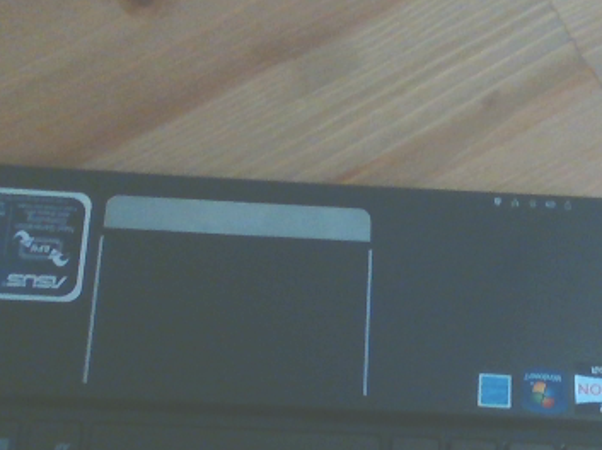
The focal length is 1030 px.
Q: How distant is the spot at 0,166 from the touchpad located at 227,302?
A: 3.3 in
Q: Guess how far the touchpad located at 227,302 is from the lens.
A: 12.6 in
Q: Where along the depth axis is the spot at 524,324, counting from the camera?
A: 12.5 in
